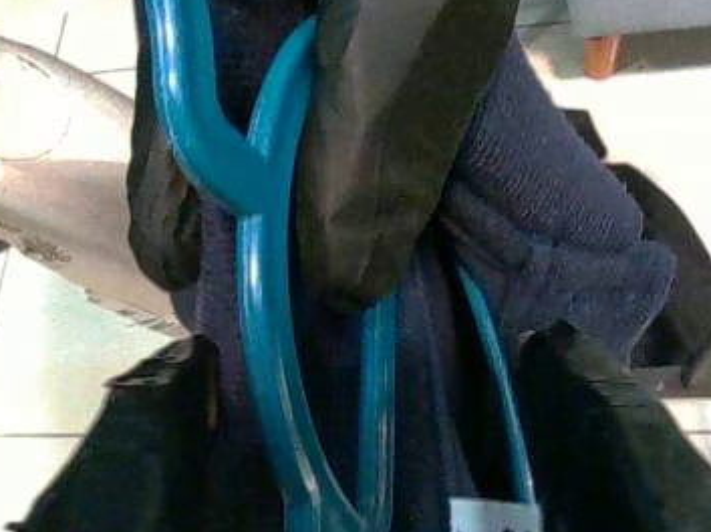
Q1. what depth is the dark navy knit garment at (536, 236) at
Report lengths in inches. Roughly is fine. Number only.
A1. 6

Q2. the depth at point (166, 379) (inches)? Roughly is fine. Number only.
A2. 4

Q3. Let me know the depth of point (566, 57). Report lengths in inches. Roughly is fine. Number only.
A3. 38

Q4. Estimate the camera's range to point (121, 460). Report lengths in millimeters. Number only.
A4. 77

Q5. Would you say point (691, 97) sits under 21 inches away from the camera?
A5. no

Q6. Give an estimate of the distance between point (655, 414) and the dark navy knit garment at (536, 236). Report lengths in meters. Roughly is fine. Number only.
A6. 0.08

